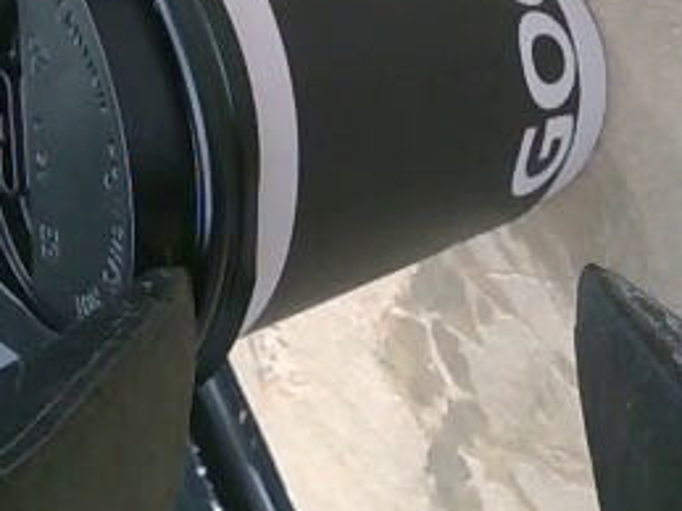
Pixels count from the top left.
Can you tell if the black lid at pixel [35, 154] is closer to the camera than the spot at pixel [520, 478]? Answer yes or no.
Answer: yes
